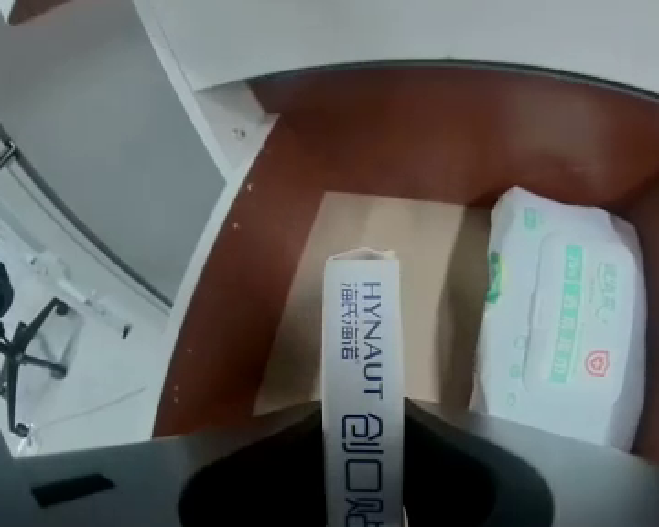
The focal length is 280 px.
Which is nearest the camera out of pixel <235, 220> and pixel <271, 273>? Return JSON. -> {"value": "pixel <235, 220>"}
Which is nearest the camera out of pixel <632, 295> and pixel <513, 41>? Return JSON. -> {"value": "pixel <513, 41>"}
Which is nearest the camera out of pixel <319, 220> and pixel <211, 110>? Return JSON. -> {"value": "pixel <211, 110>"}
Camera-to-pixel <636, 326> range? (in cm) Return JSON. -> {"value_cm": 10.6}
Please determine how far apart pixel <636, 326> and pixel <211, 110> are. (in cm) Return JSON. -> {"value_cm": 29.4}
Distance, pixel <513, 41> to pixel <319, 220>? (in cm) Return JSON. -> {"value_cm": 21.0}
